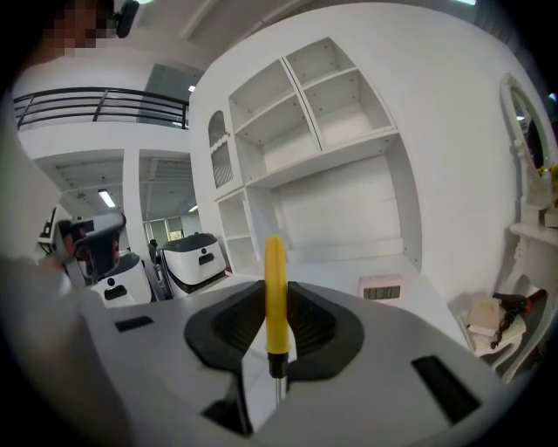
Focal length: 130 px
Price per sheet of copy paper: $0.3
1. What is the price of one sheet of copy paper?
One sheet of copy paper costs $0.3.
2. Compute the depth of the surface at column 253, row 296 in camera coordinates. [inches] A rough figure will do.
~3 inches
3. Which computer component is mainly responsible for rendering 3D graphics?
The graphics processing unit (GPU)
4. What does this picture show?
A wide-angle view from a gripper holding a yellow-handled tool with a thin metal shaft, in a white room with built-in wall shelves, a counter and a vanity with a mirror.
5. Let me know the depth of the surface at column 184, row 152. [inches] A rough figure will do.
~67 inches
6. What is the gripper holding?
A yellow-handled tool
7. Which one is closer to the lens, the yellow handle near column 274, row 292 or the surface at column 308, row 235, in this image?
the yellow handle near column 274, row 292
